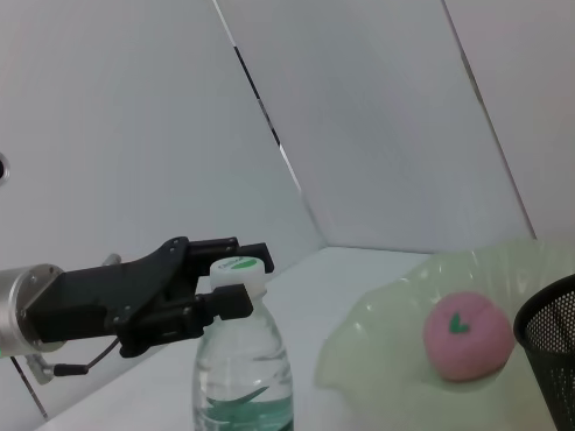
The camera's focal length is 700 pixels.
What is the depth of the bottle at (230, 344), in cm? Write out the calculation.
Physical size ≈ 4.9 cm
Edge pixels: (200, 344), (282, 344)
Size in the image = 282 − 200 = 82 px
Distance from the camera = focal length × physical size ÷ size in the image = 700 × 4.9 ÷ 82 = 41.8 cm
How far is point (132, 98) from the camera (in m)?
0.874
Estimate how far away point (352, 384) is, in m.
0.514
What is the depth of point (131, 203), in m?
0.871
